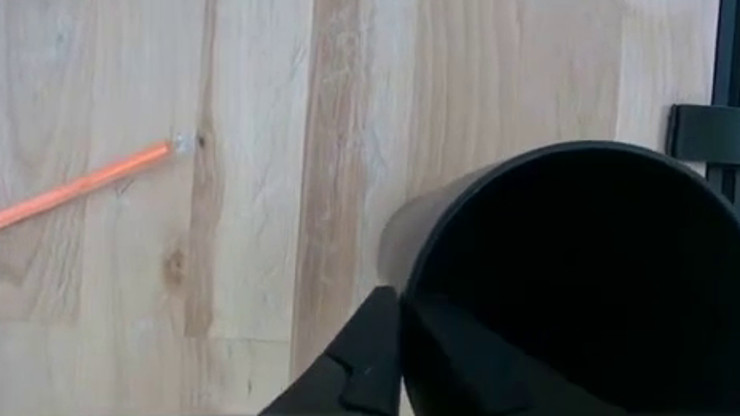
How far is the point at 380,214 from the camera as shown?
228mm

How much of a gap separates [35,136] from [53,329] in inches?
3.29

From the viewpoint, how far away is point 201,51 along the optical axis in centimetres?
22.1

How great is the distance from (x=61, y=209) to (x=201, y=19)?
0.102m

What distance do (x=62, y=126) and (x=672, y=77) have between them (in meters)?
0.271

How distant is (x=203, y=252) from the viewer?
0.222 meters

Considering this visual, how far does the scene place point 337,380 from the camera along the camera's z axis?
6.6cm

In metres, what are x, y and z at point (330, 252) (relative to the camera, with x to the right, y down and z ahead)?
(-0.017, 0.020, 0.226)

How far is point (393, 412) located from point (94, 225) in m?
0.196

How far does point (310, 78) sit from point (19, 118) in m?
0.126

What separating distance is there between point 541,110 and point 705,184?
13.5cm

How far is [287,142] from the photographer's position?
0.736 feet

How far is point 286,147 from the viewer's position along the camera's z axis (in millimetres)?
224

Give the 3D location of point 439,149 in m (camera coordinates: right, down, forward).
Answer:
(0.030, -0.026, 0.230)

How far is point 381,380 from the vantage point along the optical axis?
0.066 meters

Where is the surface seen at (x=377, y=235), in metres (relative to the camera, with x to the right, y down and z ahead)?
(0.003, 0.012, 0.228)

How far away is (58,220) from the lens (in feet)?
0.707

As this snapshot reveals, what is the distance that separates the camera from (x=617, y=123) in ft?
0.777

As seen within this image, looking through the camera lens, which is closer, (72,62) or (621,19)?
(72,62)

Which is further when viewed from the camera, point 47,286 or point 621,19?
point 621,19
